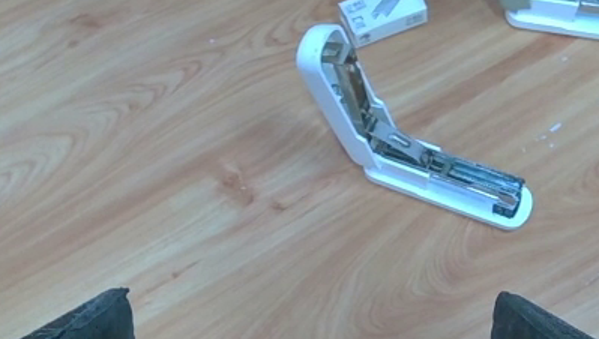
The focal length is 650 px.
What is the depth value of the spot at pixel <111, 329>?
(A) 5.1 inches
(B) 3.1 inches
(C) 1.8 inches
A
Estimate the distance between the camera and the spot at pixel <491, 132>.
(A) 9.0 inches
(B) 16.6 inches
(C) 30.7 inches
B
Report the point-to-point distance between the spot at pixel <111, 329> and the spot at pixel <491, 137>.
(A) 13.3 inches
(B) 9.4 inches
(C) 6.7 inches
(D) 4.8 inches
A
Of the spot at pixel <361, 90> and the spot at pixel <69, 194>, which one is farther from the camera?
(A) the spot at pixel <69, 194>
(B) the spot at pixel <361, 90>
A
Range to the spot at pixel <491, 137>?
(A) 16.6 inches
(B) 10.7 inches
A
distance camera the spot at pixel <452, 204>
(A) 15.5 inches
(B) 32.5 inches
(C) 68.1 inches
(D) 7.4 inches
A
